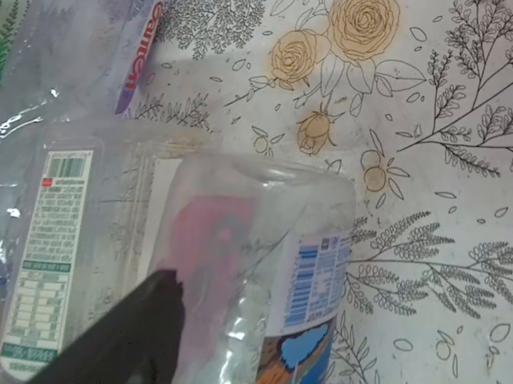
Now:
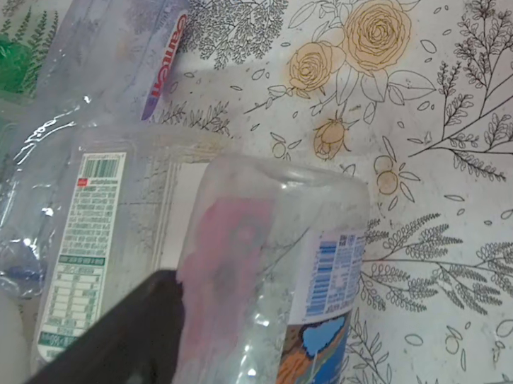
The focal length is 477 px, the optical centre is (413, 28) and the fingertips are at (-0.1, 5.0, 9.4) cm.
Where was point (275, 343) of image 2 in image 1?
[256, 350]
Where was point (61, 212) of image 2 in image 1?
[27, 214]
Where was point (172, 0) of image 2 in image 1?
out of view
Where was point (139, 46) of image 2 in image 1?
[113, 35]
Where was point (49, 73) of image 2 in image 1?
[13, 66]
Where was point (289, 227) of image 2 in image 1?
[271, 226]
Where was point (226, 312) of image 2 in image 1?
[202, 319]
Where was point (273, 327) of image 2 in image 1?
[253, 334]
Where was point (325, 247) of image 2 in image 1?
[305, 252]
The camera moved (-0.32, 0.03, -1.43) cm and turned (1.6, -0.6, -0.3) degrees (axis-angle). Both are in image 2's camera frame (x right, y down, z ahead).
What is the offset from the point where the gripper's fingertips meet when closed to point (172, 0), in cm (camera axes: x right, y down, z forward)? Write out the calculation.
Match in image 1: out of view, so can't triangulate
Estimated depth ≈ 27.8 cm
Right of the camera = (x - centre x) * depth / focal length = (172 - 413) * 27.8 / 477 = -14.0 cm
Down from the camera = (y - centre y) * depth / focal length = (0 - 28) * 27.8 / 477 = -1.6 cm
Offset = (right, down, depth) - fingertips = (-14.0, -1.6, 27.8) - (-0.1, 5.0, 9.4) = (-13.9, -6.6, 18.4) cm
Between the fingers? no
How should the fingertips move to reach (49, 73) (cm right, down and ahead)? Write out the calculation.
Match in image 1: (13, 66)
Lens distortion: small
Corrected for the turn = (13, 66) rotated by (-1.6, 0.6, 0.3) degrees = (20, 77)
Disparity in x = 20 - 49 = -29 px
Pixels from centre = 20 - 413 = -393 px
Depth = (focal length * move right - pixels from centre * move ahead) / disparity = (477 * (-0.32) - (-393) * (-1.43)) / (-29) = (-152.64 - 561.99) / (-29) = -714.63 / (-29) = 24.6 cm
Right of the camera = (x - centre x) * depth / focal length = (49 - 413) * 24.6 / 477 = -18.8 cm
Down from the camera = (y - centre y) * depth / focal length = (73 - 28) * 24.6 / 477 = 2.3 cm
Offset = (right, down, depth) - fingertips = (-18.8, 2.3, 24.6) - (-0.1, 5.0, 9.4) = (-18.7, -2.7, 15.2) cm
Between the fingers? no
